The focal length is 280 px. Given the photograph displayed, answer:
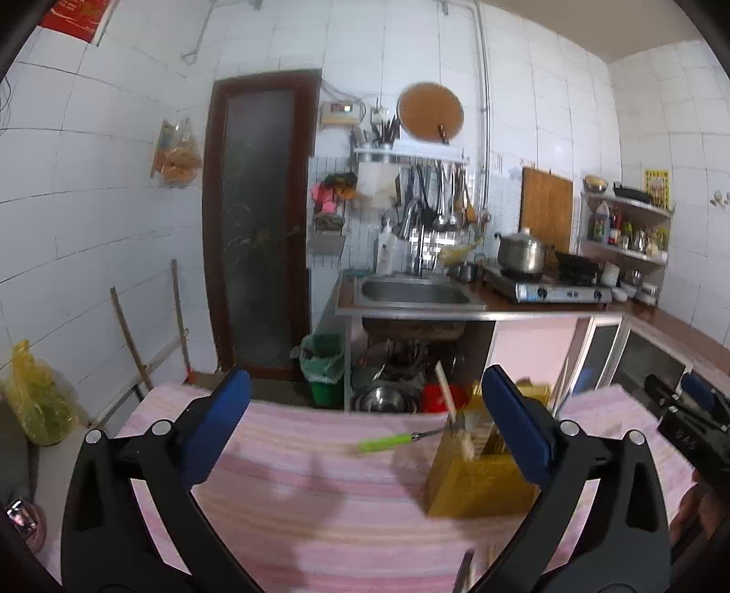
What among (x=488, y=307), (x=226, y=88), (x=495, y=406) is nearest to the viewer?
(x=495, y=406)

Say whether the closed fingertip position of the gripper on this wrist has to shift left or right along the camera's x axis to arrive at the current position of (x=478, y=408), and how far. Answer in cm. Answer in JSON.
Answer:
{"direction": "right", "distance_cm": 13.0}

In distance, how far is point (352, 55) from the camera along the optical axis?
116.3cm

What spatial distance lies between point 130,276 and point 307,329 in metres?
1.06

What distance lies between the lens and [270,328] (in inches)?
64.36

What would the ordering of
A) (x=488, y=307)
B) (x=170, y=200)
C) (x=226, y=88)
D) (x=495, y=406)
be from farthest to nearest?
(x=170, y=200) → (x=226, y=88) → (x=488, y=307) → (x=495, y=406)

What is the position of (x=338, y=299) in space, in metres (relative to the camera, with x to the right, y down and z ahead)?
(-0.099, 0.030, 1.058)

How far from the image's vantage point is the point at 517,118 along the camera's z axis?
128.5cm

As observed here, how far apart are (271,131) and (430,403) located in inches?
63.15

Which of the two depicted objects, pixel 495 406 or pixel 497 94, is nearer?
pixel 495 406

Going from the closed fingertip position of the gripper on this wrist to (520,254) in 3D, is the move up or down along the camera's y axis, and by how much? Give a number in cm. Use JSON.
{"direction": "up", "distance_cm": 19.9}

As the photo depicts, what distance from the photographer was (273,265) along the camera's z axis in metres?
1.52

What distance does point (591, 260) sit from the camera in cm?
109.9

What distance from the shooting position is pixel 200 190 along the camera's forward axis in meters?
1.36

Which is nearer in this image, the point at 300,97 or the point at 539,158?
the point at 300,97

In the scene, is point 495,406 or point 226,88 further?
point 226,88

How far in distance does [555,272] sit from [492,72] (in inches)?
49.89

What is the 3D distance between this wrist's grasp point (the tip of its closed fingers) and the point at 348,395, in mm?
1146

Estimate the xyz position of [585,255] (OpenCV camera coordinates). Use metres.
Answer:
(1.528, -0.247, 1.503)

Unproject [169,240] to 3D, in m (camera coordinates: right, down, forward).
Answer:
(-1.187, -0.306, 1.399)

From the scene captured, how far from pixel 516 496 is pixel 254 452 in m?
0.36

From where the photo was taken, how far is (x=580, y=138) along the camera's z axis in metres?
1.31

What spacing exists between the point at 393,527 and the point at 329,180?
136.0 centimetres

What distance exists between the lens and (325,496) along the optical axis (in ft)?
0.95

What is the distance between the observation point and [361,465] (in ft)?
1.14

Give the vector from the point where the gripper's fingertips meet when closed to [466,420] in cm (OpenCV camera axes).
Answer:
(11.2, 10.8, 14.3)

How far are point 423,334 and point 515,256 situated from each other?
556 mm
